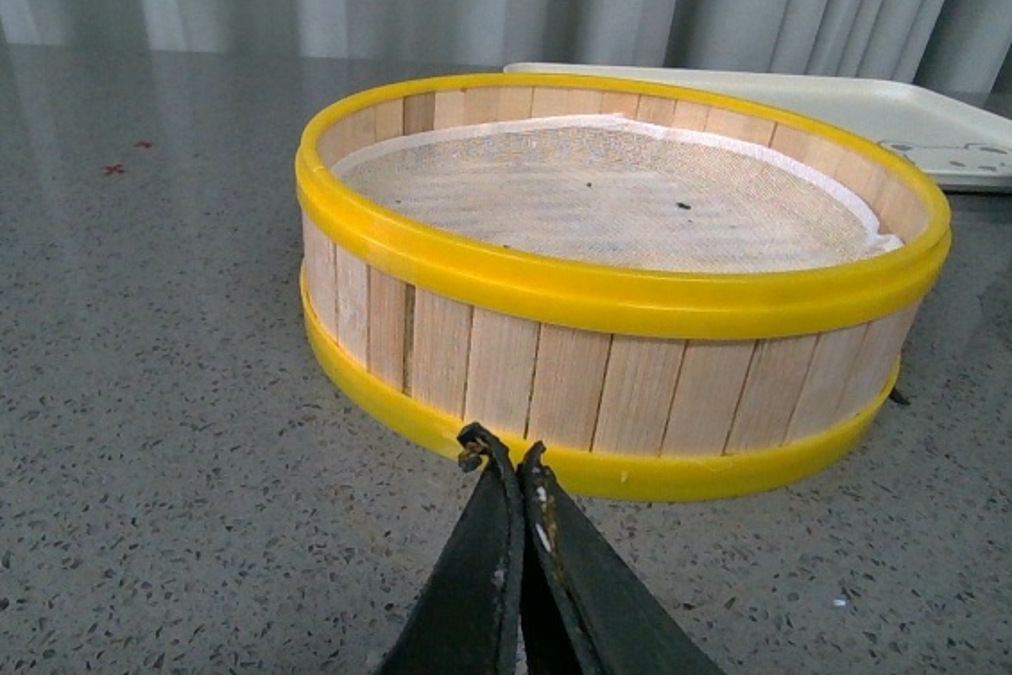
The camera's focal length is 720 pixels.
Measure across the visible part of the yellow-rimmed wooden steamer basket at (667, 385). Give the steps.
Actual size ≈ 17.4 cm
Edges: (305, 252), (910, 323)
Size in the image = sqrt((910 - 305)^2 + (323 - 252)^2) = 609 px
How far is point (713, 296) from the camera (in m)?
0.16
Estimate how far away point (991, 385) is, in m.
0.25
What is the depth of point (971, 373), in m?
0.26
